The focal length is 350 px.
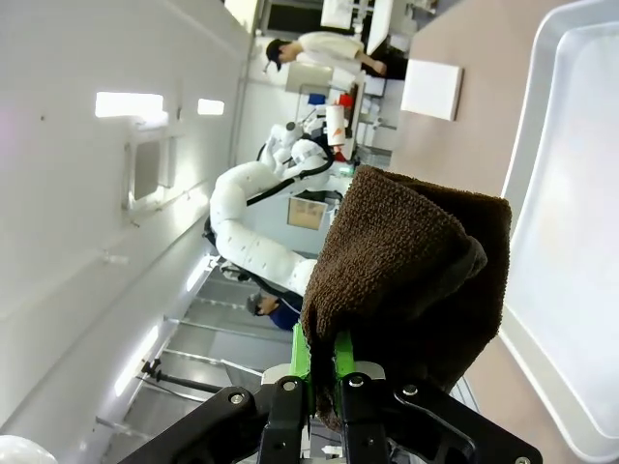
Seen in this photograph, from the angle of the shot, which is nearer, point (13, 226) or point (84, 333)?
point (13, 226)

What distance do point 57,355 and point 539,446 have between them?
8.435ft

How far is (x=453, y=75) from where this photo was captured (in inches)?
22.74

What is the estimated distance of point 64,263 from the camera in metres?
1.932

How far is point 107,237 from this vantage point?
2460 mm

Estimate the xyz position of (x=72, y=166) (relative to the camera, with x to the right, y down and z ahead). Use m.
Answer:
(-1.523, -0.457, 1.873)

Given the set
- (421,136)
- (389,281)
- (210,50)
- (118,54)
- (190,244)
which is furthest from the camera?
(190,244)

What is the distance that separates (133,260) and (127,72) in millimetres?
1632

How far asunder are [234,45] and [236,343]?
4.037 metres

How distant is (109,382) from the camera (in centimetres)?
256.0

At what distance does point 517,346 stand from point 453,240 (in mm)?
272

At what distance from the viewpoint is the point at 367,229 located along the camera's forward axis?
4.68 inches

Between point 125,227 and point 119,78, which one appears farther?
point 125,227

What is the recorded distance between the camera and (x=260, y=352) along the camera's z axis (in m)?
3.991

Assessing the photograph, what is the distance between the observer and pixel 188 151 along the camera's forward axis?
3788 millimetres

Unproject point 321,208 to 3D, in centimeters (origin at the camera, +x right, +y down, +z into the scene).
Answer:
(11.5, -28.7, 341.3)

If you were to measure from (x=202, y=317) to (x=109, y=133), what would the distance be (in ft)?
9.121

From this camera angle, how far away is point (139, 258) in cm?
304.0

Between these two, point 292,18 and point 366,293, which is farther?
point 292,18

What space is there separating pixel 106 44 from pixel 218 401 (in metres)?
2.642

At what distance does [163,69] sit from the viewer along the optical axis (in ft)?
9.147

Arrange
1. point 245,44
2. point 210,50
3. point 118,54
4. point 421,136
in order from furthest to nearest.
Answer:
point 245,44, point 210,50, point 118,54, point 421,136

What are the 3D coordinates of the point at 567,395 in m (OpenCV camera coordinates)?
(0.218, 0.133, 0.219)
